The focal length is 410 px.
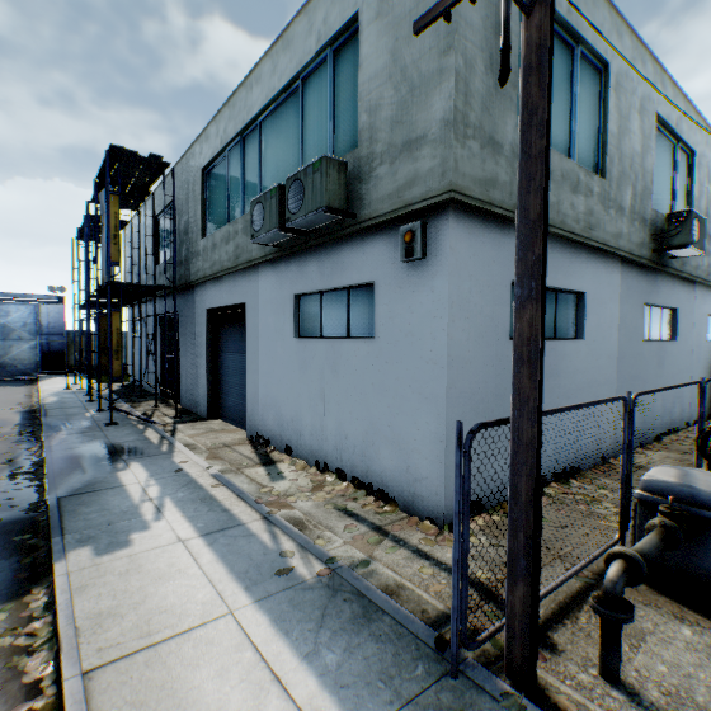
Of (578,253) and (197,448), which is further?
(197,448)

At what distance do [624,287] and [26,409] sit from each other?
22112 mm

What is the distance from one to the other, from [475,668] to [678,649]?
2.02 metres

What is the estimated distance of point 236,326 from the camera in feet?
42.7

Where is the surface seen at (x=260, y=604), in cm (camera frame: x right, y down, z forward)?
(-104, 273, 439)

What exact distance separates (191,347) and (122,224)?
10341 millimetres

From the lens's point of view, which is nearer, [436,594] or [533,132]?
[533,132]

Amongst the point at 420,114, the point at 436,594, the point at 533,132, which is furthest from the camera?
the point at 420,114

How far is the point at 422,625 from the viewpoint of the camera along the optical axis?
415 centimetres

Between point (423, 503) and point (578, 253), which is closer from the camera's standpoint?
point (423, 503)

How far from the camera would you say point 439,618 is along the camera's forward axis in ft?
13.9

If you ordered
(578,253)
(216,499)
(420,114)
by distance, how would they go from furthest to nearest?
(578,253) → (216,499) → (420,114)

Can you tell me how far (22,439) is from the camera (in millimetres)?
11899

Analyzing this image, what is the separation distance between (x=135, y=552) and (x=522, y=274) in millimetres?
5829

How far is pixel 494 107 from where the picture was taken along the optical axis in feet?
20.8

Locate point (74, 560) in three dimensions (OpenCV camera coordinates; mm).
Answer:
(-3668, 2673, 5152)

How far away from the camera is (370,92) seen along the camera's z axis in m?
7.09

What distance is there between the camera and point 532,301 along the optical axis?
3.36 metres

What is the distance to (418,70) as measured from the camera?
20.4ft

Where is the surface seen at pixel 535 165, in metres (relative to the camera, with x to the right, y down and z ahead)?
(1.43, -1.52, 3.32)

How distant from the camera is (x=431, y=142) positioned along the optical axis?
606 centimetres

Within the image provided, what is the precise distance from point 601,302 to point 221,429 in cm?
1100

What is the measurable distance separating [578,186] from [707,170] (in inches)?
381
